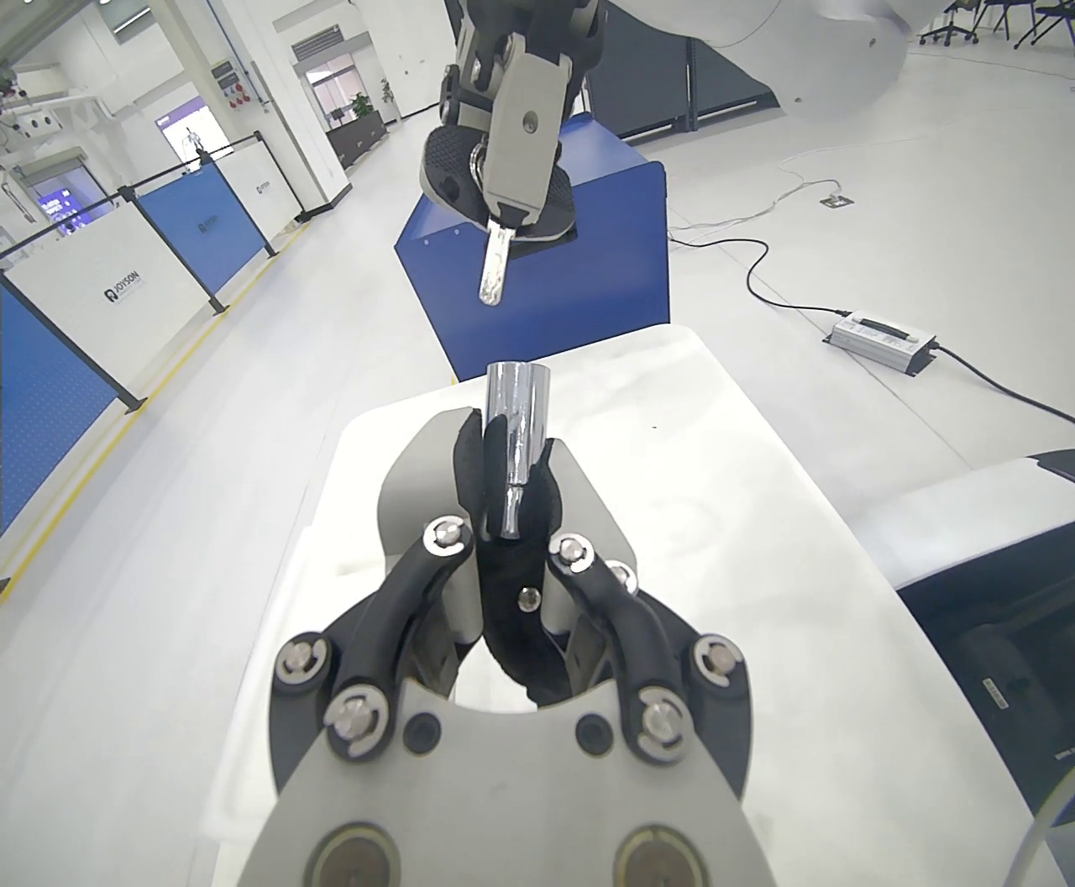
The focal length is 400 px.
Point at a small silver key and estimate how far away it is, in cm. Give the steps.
Pixel: (501, 235)
Edge pixels: (491, 304), (501, 226)
Apparent span = √((501 - 491)² + (304 - 226)²) = 79 px
Real span ≈ 2.7 cm
Distance from the camera = focal length · real span / apparent span = 400 · 2.7 / 79 = 13.7 cm
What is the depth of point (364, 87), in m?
5.616
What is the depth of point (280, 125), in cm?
460.3
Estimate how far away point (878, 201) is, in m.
1.819
